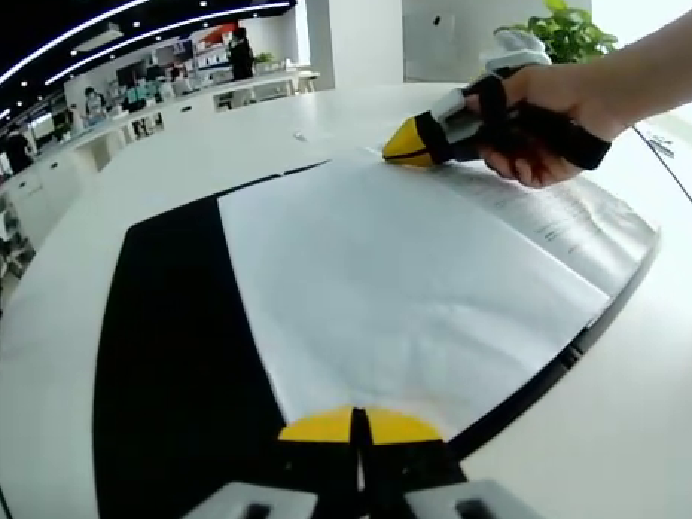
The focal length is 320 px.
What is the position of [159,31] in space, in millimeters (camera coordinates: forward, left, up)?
(4114, 3712, 4488)

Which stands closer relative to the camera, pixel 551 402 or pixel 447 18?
pixel 551 402

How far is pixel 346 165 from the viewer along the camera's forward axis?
32.5cm

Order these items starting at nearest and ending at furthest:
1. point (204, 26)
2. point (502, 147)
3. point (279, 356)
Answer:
1. point (279, 356)
2. point (502, 147)
3. point (204, 26)

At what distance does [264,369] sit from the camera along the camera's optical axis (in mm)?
143

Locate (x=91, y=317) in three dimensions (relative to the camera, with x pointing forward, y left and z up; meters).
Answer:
(0.181, 0.198, -0.043)

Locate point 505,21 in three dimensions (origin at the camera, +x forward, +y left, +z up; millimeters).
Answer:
(1921, -1389, 2147)

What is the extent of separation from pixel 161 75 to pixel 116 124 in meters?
2.690

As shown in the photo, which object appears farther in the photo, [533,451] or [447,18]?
[447,18]

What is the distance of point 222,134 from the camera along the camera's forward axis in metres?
0.572

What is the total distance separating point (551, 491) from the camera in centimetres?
7.9

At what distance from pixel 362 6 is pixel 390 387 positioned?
10.106ft

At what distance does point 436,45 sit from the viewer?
8.786ft

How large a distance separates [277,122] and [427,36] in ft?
10.505

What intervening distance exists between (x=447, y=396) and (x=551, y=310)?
0.080 m

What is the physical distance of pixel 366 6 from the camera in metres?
2.149

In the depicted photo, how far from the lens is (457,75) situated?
268.5 cm

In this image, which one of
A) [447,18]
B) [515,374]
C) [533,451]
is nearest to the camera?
[533,451]

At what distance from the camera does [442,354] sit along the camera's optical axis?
13.6cm

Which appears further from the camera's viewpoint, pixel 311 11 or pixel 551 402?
pixel 311 11

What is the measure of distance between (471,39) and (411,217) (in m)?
3.197

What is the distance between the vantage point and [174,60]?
3532 millimetres

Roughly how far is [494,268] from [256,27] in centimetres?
709.9
